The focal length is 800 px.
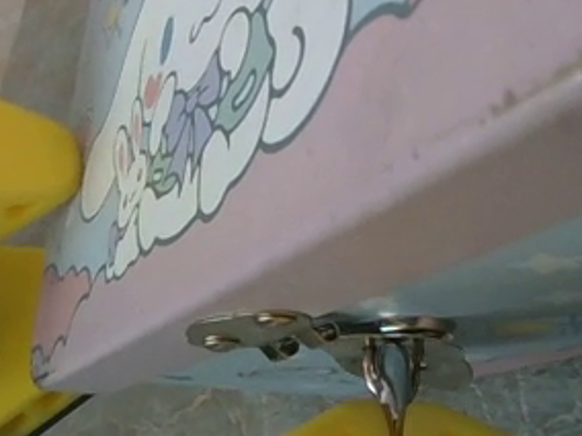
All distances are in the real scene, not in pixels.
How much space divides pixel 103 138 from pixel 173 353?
0.162 feet

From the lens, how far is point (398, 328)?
0.10 meters

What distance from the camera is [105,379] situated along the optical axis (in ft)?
0.49

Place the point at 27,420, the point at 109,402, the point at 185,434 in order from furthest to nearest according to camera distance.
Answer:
the point at 109,402, the point at 185,434, the point at 27,420

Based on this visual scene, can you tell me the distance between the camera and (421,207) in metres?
0.07

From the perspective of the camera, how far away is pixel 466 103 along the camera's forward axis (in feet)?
0.19

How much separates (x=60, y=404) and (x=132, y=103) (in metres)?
0.12

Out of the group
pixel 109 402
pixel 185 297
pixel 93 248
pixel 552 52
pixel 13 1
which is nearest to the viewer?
pixel 552 52

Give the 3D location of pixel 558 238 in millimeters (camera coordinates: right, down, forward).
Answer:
(26, 2, 77)

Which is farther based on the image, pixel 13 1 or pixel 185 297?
pixel 13 1

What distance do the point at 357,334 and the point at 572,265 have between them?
3.1 cm

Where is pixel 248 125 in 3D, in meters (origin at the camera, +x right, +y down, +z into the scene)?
(-0.005, -0.011, 0.094)

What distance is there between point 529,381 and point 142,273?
80 millimetres

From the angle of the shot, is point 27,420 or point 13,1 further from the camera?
point 13,1

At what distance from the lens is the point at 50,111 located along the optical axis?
0.50 m

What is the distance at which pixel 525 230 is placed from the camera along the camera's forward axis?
70 mm

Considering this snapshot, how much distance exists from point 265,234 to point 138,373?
0.211 feet

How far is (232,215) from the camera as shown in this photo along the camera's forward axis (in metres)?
0.09

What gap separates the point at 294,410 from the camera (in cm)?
22.1

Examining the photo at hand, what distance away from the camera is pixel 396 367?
4.08 inches

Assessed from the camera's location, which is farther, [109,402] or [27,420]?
[109,402]

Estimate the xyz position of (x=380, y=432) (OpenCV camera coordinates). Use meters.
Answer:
(0.009, 0.022, 0.084)
